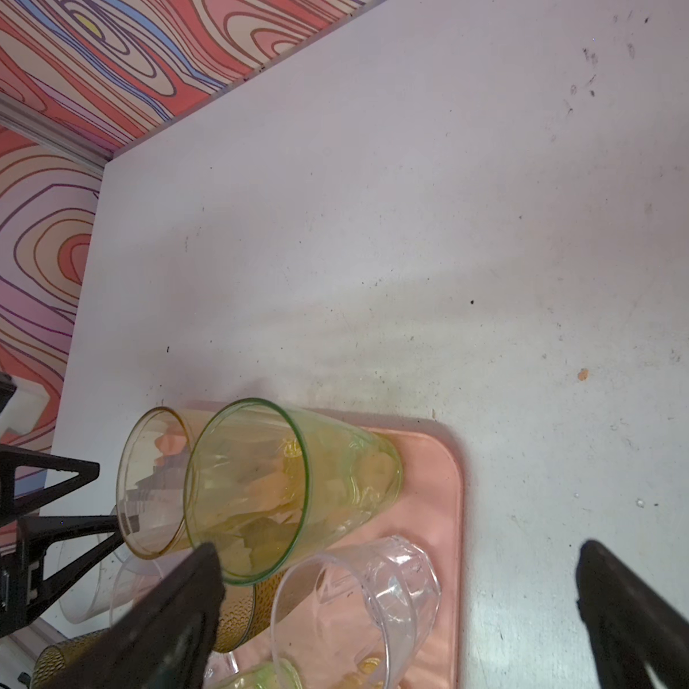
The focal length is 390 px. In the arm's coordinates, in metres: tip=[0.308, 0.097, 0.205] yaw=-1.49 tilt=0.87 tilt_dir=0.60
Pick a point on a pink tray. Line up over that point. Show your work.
Pink tray: pixel (424, 515)
Going straight down, the gripper lands at: (534, 492)
Gap right in the image ≈ -0.082 m
Gap up in the image ≈ -0.018 m
Image right, in the arm's axes = (cos(yaw), sin(yaw)) = (cos(-1.49), sin(-1.49)) = (0.081, -0.997)
Image up, in the arm's axes = (-sin(yaw), cos(yaw)) = (0.997, 0.081)
Move = gap right × image right + gap up × image up = -0.082 × (0.081, -0.997) + (-0.018) × (0.997, 0.081) = (-0.025, 0.080) m
New position = tip + move = (0.308, 0.097) + (-0.025, 0.080) = (0.283, 0.177) m
Distance to move = √((-0.025)² + 0.080²) = 0.084 m
Lined up already (within 0.02 m)? 0.084 ≥ 0.02, so no
